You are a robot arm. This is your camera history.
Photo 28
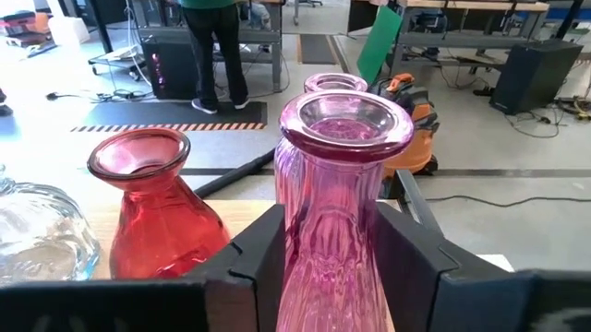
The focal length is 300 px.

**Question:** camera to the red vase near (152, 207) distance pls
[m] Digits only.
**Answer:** 0.14

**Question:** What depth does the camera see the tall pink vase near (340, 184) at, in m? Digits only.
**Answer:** 0.09

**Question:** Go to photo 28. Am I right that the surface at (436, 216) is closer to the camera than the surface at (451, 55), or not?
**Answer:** yes

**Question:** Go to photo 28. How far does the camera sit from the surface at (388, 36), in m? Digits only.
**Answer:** 2.93

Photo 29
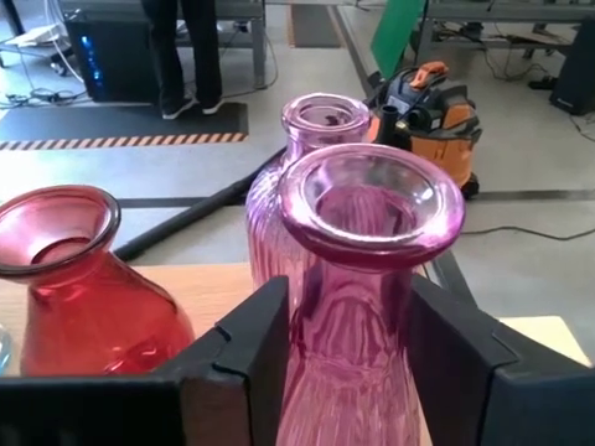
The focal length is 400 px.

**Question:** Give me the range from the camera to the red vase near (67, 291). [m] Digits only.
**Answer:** 0.13

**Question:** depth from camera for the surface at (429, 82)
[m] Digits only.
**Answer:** 1.53

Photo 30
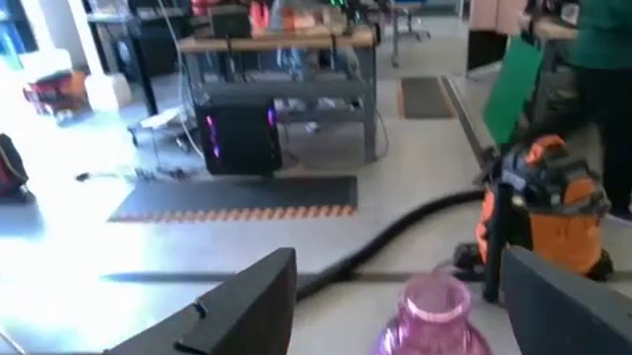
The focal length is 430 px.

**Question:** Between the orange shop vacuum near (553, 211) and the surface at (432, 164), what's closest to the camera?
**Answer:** orange shop vacuum near (553, 211)

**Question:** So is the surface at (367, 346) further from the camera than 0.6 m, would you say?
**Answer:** yes

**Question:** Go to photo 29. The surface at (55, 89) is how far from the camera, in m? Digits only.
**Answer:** 2.75

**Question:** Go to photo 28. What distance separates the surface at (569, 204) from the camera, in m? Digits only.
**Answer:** 1.86

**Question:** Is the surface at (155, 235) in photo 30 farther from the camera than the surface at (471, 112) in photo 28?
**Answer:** no

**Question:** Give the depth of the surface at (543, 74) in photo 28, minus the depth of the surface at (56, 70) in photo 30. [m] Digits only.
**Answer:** -1.92

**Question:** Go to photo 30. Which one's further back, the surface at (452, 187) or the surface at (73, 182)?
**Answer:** surface at (73, 182)

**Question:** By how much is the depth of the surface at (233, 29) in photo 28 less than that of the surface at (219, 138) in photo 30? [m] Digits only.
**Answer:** 0.77

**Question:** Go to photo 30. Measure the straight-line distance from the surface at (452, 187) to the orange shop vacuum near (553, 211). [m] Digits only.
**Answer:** 1.13

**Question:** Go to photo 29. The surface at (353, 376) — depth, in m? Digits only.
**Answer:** 0.10

